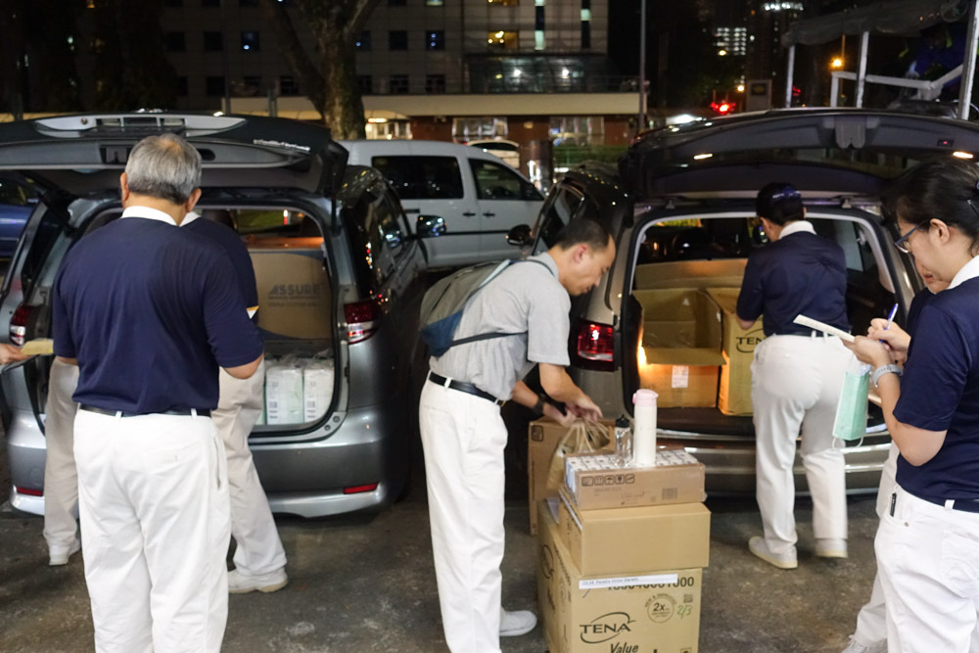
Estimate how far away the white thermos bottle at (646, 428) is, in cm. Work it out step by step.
Endpoints: (645, 388), (643, 467)
True size ≈ 27.7 cm
Size in pixels = sqrt((645 - 643)^2 + (467 - 388)^2) = 79 px
Focal length ≈ 870 px
Distance = focal length * true size / size in pixels = 870 * 27.7 / 79 = 305.1 cm
